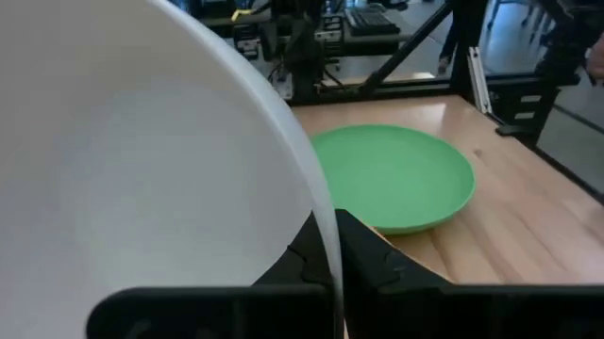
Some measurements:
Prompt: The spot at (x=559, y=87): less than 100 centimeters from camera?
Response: yep

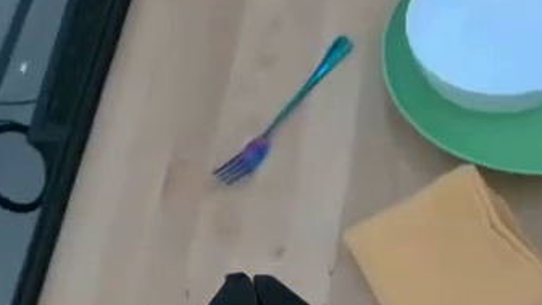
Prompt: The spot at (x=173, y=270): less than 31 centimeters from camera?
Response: nope

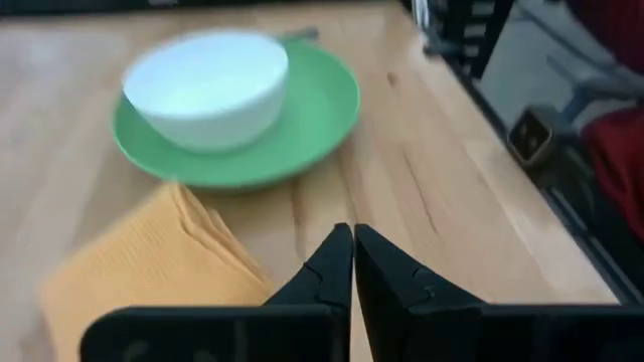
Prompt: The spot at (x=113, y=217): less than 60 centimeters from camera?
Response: yep

